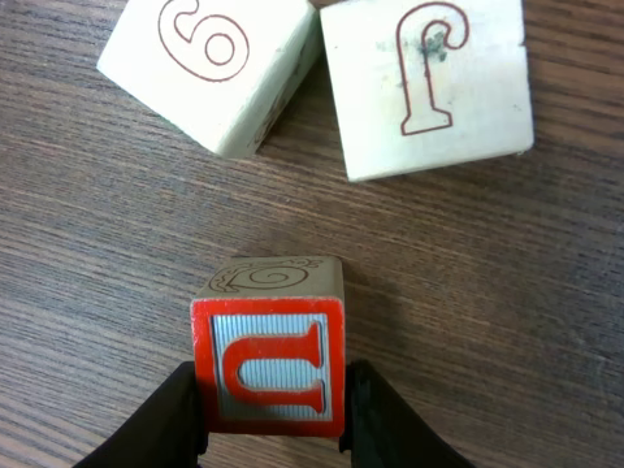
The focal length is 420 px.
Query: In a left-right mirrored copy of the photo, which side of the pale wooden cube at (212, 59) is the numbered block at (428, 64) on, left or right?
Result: Left
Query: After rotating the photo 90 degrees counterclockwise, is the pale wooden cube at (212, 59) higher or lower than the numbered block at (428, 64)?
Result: Lower
